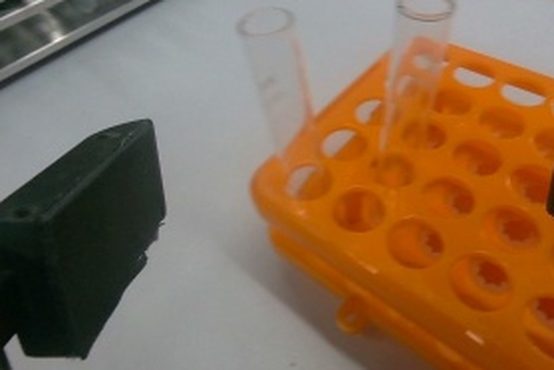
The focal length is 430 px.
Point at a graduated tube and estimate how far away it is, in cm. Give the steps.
Pixel: (417, 66)
Endpoints: (385, 83), (434, 90)
Size in pixels = √((434 - 385)² + (90 - 83)²) = 49 px
Physical size ≈ 1.5 cm
Distance = focal length · physical size / size in pixels = 430 · 1.5 / 49 = 13.2 cm
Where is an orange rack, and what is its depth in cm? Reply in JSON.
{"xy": [453, 265], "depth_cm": 13.3}
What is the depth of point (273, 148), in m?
0.241
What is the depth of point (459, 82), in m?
0.193
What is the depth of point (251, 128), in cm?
25.3
